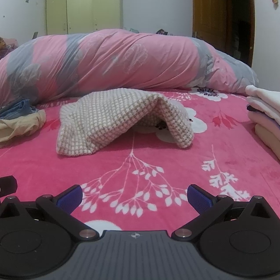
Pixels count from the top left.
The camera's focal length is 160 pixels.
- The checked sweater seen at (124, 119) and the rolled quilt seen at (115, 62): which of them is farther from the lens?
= rolled quilt
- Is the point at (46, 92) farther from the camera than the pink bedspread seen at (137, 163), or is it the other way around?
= point at (46, 92)
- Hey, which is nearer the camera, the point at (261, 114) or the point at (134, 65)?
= point at (261, 114)
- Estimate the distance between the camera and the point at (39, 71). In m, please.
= 0.566
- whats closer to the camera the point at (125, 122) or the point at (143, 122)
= point at (125, 122)
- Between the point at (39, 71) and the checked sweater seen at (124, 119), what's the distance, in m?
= 0.508
